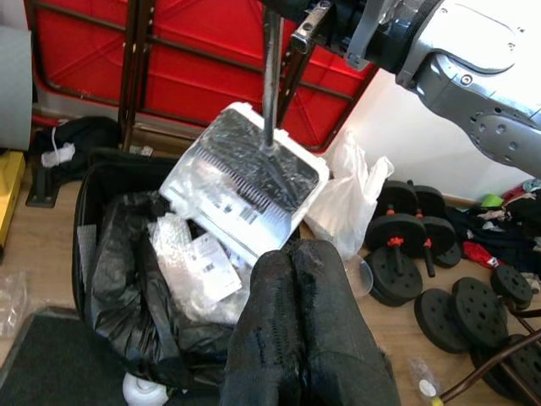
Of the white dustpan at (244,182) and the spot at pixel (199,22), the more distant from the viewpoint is the spot at pixel (199,22).
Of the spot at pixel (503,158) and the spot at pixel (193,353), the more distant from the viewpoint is the spot at pixel (193,353).
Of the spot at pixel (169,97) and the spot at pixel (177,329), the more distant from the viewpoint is the spot at pixel (169,97).
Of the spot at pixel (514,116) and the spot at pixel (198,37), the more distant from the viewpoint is the spot at pixel (198,37).
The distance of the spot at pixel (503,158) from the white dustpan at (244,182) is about 472 mm.
